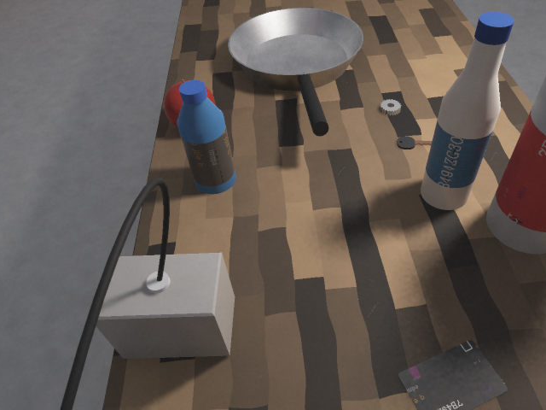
Query: How far is the gear @ [390, 107] from where the picture was taken (millimetres)? Number only.
Result: 680
Query: How far is the spot at pixel [461, 113] from where the picture was taken (millimetres)? Number only.
Result: 443
Query: How far is the pan @ [297, 52] from where the picture was taken (millimetres)? Number only.
Result: 820
Query: How far is the bottle @ [467, 118] from where the picture was taken (millimetres)? Number only.
Result: 442
Query: How far is the spot at pixel [532, 90] from where the picture was taken (millimetres)? Number only.
Result: 1772
Query: How far is the spot at pixel [518, 81] from where the picture was taken (millimetres)? Number only.
Result: 1819
Query: how far away is the gear @ [390, 107] from the bottle @ [467, 118]
[millimetres] Number only.
Result: 246
Query: how far apart the pan @ [297, 52] and the spot at pixel [198, 245]
[millimetres] Number only.
Result: 459
